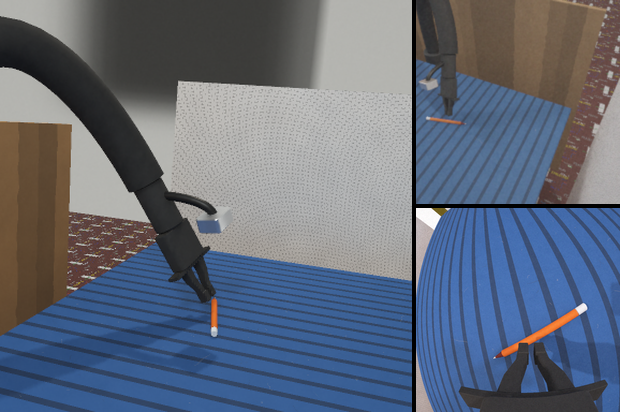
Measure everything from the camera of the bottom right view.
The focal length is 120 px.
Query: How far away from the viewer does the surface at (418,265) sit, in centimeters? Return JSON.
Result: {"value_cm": 43.0}
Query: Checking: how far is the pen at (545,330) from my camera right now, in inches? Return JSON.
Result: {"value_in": 5.4}
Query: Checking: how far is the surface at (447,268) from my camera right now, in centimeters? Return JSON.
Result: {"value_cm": 25.4}
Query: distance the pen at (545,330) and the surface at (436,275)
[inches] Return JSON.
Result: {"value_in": 13.0}
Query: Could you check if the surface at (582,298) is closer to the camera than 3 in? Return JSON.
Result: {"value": false}
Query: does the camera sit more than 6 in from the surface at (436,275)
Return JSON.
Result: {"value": true}
